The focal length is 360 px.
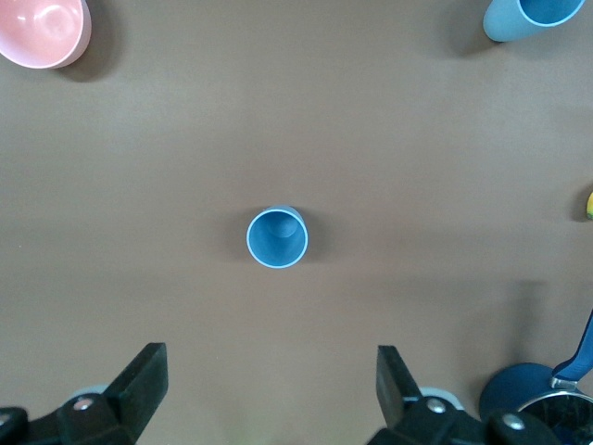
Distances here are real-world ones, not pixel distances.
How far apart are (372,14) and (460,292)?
1.456ft

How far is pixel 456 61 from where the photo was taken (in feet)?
1.664

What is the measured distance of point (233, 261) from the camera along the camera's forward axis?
57.9 centimetres

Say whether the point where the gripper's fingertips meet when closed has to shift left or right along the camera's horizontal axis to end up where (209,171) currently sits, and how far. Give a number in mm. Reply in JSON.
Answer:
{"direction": "left", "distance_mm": 125}

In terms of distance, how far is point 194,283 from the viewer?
0.588 m

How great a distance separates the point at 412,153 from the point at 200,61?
1.110 feet

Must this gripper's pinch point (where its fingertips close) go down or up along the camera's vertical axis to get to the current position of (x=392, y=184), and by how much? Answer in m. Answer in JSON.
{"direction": "up", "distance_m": 0.119}

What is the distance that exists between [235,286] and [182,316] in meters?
0.107

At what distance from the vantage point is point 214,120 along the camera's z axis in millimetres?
531

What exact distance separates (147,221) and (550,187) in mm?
627

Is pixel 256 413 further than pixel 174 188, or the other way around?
pixel 256 413

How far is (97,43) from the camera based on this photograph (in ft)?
1.678

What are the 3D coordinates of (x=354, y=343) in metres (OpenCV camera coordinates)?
(0.094, 0.202, 0.606)

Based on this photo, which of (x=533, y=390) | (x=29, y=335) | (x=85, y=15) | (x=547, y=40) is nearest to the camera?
(x=85, y=15)

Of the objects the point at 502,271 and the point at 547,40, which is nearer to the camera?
the point at 547,40

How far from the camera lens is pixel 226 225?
0.566 meters

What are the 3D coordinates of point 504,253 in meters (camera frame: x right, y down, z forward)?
(0.327, 0.047, 0.566)

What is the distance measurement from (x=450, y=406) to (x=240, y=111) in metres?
0.495

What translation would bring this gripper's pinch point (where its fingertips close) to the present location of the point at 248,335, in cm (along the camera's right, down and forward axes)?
(-7.4, 12.8, 44.2)

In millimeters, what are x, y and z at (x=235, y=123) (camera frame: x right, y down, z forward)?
(-94, -149, 532)

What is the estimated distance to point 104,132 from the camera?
1.766 feet

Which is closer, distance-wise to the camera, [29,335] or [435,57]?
[435,57]

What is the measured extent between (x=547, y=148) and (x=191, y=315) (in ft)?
2.022

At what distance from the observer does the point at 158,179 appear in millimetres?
552

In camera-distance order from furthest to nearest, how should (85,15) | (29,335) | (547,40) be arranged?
(29,335), (547,40), (85,15)

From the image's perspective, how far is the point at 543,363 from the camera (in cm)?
60.7

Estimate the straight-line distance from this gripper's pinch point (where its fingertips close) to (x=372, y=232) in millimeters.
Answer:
422
